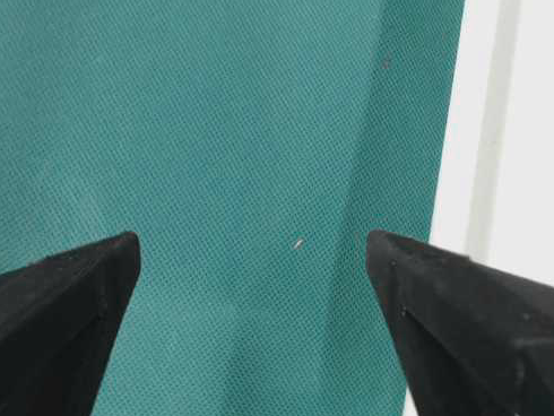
the point at x=303, y=405 observed depth: 0.235 metres
the point at x=202, y=113 depth estimate: 0.237 metres
the point at x=227, y=215 distance from viewpoint: 0.235 metres
the point at x=303, y=405 / the point at x=525, y=384 distance: 0.158 metres
nearer to lens (the point at x=525, y=384 / the point at x=322, y=372): the point at x=525, y=384
distance camera to the point at x=144, y=75: 0.234 metres
the point at x=138, y=110 observed depth: 0.232 metres
